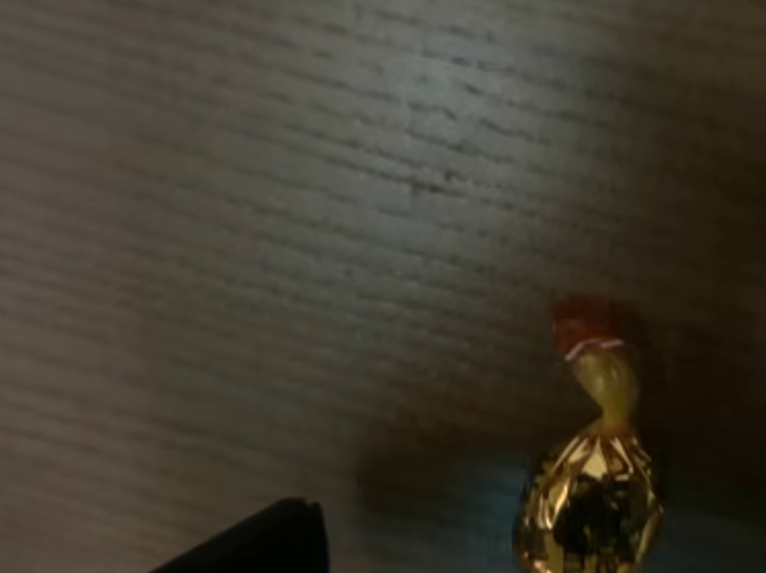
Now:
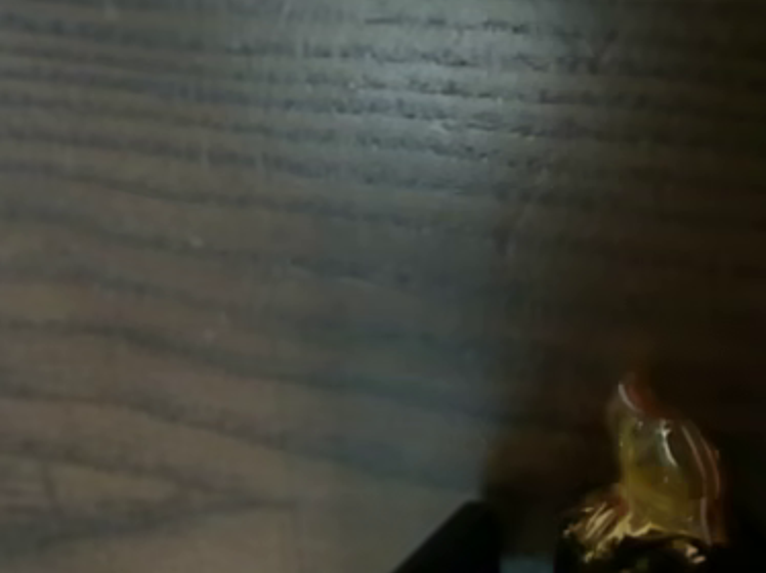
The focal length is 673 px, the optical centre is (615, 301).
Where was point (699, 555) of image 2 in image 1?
on the gripper
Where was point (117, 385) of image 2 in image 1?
out of view
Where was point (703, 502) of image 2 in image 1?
moved
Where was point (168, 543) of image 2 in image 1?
out of view
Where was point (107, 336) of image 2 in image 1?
out of view
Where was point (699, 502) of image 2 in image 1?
moved
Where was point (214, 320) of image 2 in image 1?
out of view
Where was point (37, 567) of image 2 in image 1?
out of view
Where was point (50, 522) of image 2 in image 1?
out of view
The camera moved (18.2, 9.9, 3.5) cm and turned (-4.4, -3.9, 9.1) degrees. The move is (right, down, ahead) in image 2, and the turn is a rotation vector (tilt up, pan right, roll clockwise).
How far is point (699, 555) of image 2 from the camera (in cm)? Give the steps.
Match in image 1: it moves with the camera, so can't triangulate
Estimated depth ≈ 7.6 cm
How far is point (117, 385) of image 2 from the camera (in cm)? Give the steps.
Match in image 1: out of view, so can't triangulate
Estimated depth ≈ 9.1 cm
